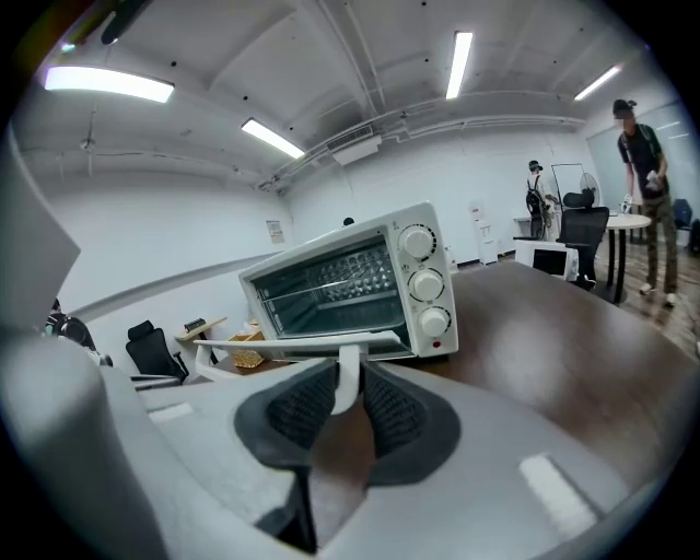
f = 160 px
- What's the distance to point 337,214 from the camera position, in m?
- 3.76 meters
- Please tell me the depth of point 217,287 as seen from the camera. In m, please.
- 2.17 meters
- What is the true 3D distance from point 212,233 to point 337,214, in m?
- 2.62 meters
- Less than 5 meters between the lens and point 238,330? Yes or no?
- yes
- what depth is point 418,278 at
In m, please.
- 0.22 meters
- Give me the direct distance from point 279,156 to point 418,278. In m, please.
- 3.99 meters
